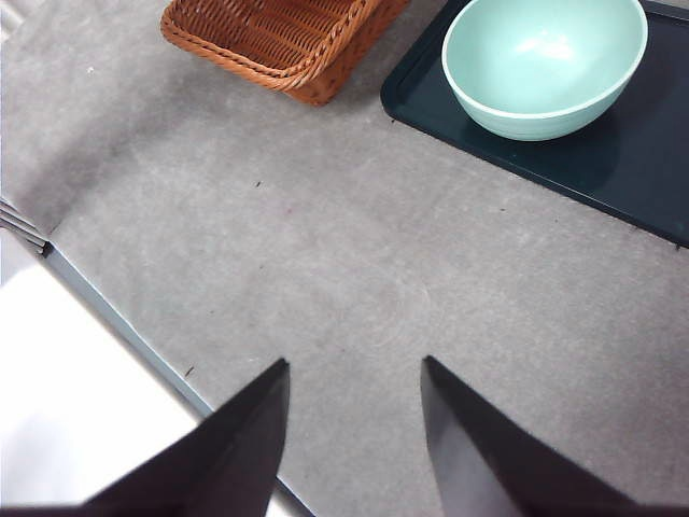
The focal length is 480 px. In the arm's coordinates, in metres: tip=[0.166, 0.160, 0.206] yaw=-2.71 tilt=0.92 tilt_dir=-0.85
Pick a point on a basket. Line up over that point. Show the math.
Basket: at (295, 47)
Spot straight below the gripper: (465, 455)
Gap right in the image ~ -0.114 m
Gap up in the image ~ 0.346 m
Image right, in the arm's axes = (cos(yaw), sin(yaw)) = (cos(-2.71), sin(-2.71)) = (-0.908, -0.418)
Image up, in the arm's axes = (-sin(yaw), cos(yaw)) = (0.418, -0.908)
Move = gap right * image right + gap up * image up = -0.114 * (-0.908, -0.418) + 0.346 * (0.418, -0.908) = (0.248, -0.267) m
Target = tip + move = (0.166, 0.160) + (0.248, -0.267) = (0.414, -0.107) m
Length of the move = sqrt(0.248**2 + (-0.267)**2) = 0.364 m
Lined up to begin with (within 0.02 m)? 0.364 >= 0.02, so no
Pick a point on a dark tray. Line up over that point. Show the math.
Dark tray: at (622, 166)
Spot straight below the gripper: (465, 455)
Gap right in the image ~ 0.118 m
Gap up in the image ~ 0.168 m
Image right, in the arm's axes = (cos(yaw), sin(yaw)) = (cos(-2.71), sin(-2.71)) = (-0.908, -0.418)
Image up, in the arm's axes = (-sin(yaw), cos(yaw)) = (0.418, -0.908)
Move = gap right * image right + gap up * image up = 0.118 * (-0.908, -0.418) + 0.168 * (0.418, -0.908) = (-0.037, -0.202) m
Target = tip + move = (0.166, 0.160) + (-0.037, -0.202) = (0.129, -0.042) m
Length of the move = sqrt((-0.037)**2 + (-0.202)**2) = 0.205 m
Lined up to begin with (within 0.02 m)? 0.205 >= 0.02, so no
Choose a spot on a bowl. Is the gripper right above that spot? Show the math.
Bowl: at (534, 69)
Spot straight below the gripper: (465, 455)
Gap right in the image ~ 0.079 m
Gap up in the image ~ 0.258 m
Image right, in the arm's axes = (cos(yaw), sin(yaw)) = (cos(-2.71), sin(-2.71)) = (-0.908, -0.418)
Image up, in the arm's axes = (-sin(yaw), cos(yaw)) = (0.418, -0.908)
Move = gap right * image right + gap up * image up = 0.079 * (-0.908, -0.418) + 0.258 * (0.418, -0.908) = (0.036, -0.267) m
Target = tip + move = (0.166, 0.160) + (0.036, -0.267) = (0.202, -0.107) m
Length of the move = sqrt(0.036**2 + (-0.267)**2) = 0.269 m
Lined up (within 0.02 m)? 0.269 >= 0.02, so no
